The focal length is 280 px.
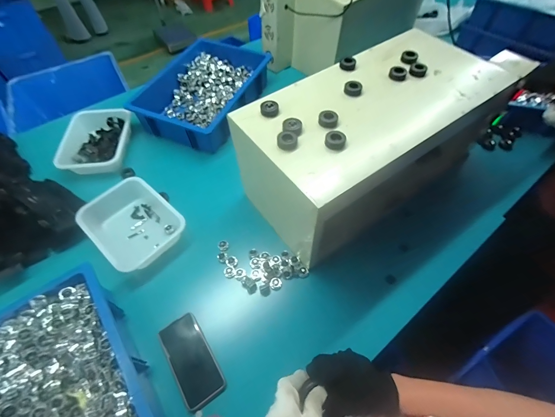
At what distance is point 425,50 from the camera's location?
67.9cm

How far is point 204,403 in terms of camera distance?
52.7cm

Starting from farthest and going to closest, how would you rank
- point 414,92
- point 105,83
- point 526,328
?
point 105,83, point 526,328, point 414,92

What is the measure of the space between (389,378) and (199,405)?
1.177 ft

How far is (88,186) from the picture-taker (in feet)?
2.85

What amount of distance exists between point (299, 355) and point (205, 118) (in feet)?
2.69

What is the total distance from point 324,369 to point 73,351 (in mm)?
452

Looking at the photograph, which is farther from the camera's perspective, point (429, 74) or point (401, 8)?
point (401, 8)

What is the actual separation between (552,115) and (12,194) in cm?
159.3

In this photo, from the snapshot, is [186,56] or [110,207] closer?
[110,207]

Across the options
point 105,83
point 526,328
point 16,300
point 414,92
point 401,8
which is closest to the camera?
point 414,92

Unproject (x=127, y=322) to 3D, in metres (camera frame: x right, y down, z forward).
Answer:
(-0.332, 0.251, 0.607)

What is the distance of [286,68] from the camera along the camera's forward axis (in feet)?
3.96

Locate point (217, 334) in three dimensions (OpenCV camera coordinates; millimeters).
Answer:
(-169, 350, 768)

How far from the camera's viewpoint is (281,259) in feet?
2.23

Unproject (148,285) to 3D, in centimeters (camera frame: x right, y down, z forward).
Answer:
(-33.6, 20.0, 71.8)

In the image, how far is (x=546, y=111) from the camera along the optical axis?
91.2 cm

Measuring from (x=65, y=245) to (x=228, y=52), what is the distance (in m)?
0.91

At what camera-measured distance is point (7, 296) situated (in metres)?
0.70

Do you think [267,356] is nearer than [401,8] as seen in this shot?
Yes

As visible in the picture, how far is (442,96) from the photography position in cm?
61.9

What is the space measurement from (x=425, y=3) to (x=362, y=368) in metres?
2.14

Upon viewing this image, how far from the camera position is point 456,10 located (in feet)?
6.00
